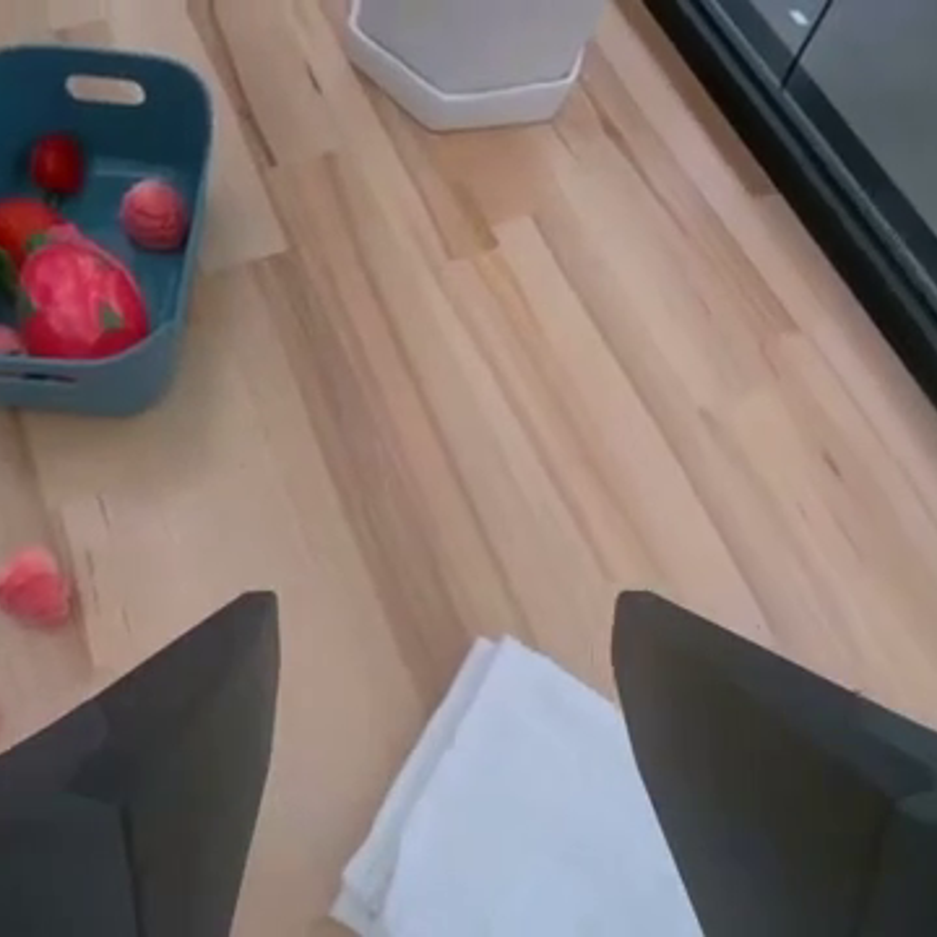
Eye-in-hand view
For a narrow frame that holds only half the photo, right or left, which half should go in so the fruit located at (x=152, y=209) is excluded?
right

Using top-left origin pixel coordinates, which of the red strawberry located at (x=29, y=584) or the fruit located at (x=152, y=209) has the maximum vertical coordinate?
the red strawberry

